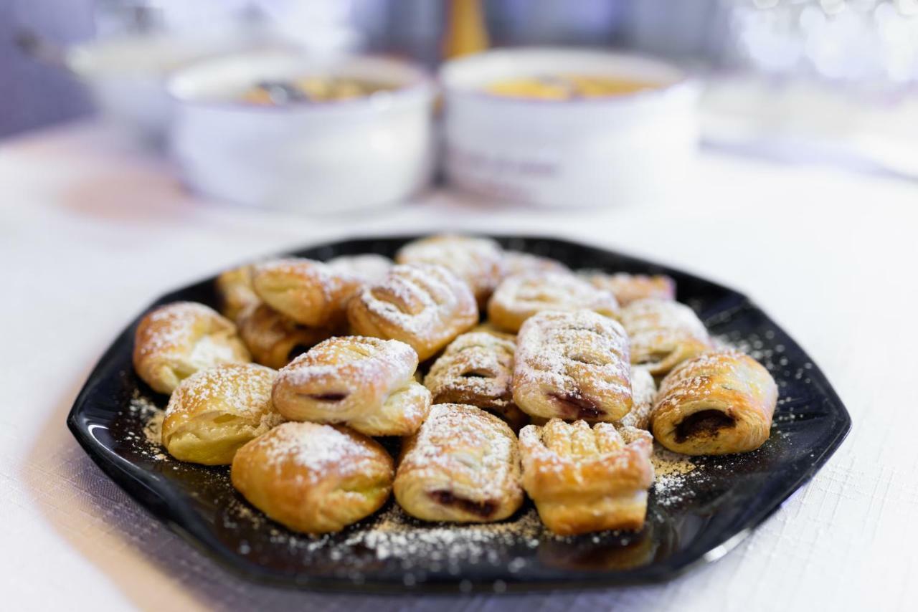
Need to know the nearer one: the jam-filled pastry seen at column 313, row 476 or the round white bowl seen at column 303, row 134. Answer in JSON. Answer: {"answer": "jam-filled pastry"}
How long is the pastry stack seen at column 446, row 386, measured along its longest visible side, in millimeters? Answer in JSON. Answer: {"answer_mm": 257}
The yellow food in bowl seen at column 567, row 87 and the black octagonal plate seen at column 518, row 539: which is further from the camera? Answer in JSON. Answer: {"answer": "yellow food in bowl"}
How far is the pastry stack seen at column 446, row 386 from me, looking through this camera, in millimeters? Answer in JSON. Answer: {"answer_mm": 520}
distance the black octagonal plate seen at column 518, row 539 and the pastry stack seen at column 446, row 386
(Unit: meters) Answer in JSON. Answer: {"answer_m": 0.088}
